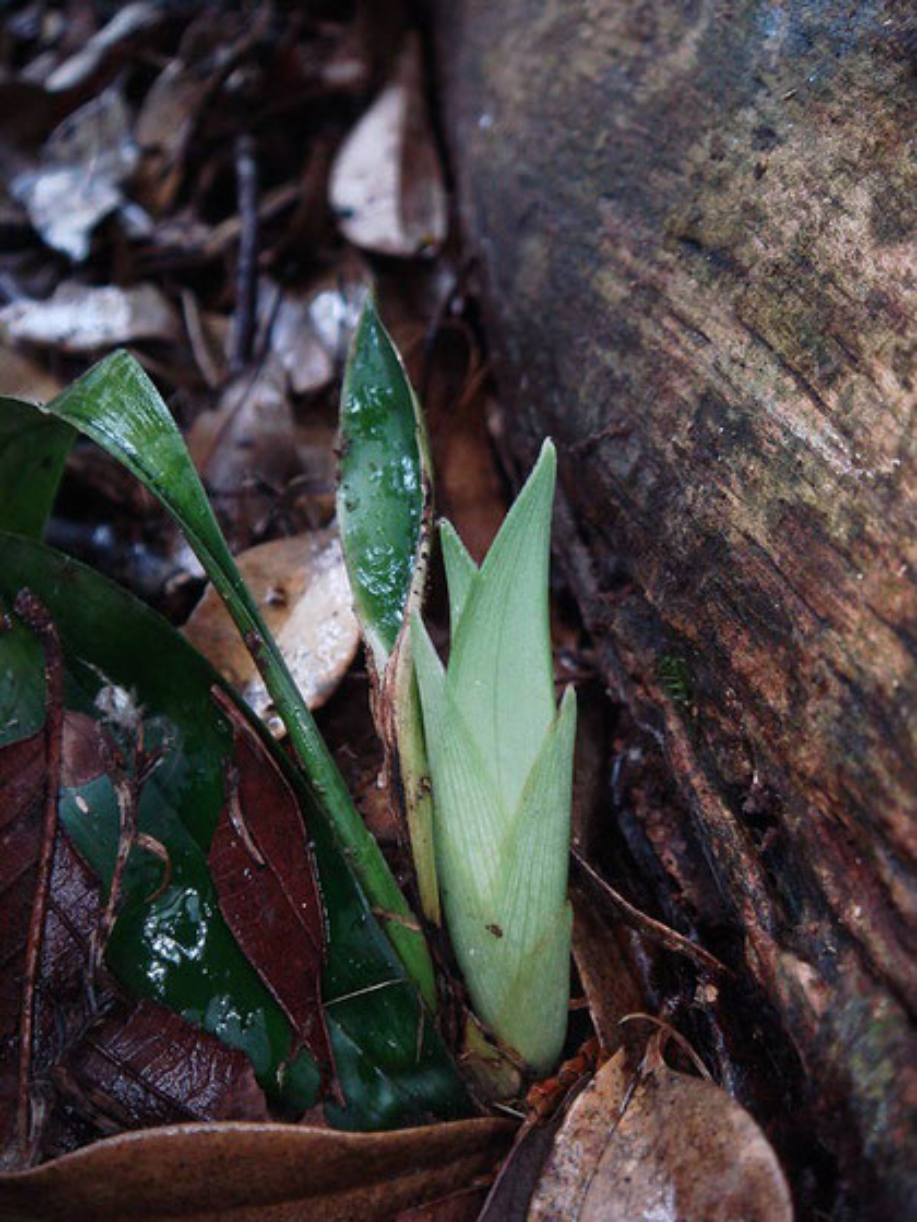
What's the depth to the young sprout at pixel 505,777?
~24.7 cm
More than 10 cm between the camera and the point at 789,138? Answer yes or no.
yes
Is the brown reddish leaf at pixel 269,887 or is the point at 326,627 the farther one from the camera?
the point at 326,627
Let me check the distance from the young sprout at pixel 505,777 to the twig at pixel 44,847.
~7.2 cm
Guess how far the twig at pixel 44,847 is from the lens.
~25.9 cm
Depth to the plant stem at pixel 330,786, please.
~25.7 cm
